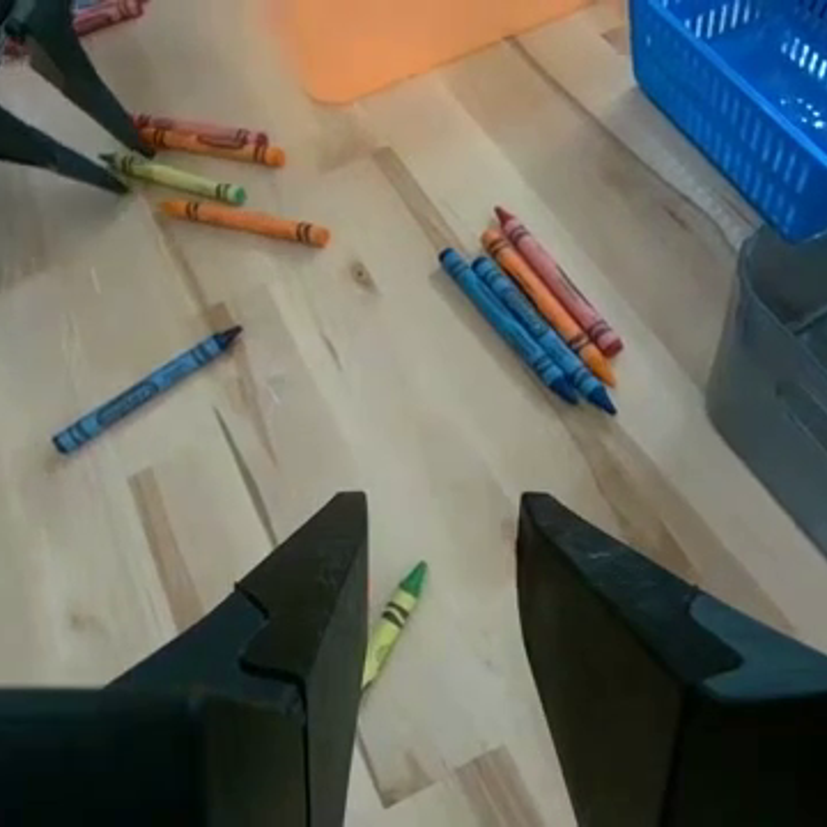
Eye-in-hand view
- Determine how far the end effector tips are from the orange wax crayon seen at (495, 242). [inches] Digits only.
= 9.6
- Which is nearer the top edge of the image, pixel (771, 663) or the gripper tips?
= the gripper tips
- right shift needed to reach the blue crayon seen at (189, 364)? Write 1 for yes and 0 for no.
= 0
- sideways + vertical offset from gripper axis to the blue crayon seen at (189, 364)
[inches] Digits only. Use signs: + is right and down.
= -3.8, 1.6
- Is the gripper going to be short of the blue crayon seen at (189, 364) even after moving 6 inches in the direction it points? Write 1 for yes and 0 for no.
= 1
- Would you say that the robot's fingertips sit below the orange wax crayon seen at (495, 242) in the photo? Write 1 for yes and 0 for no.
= 1
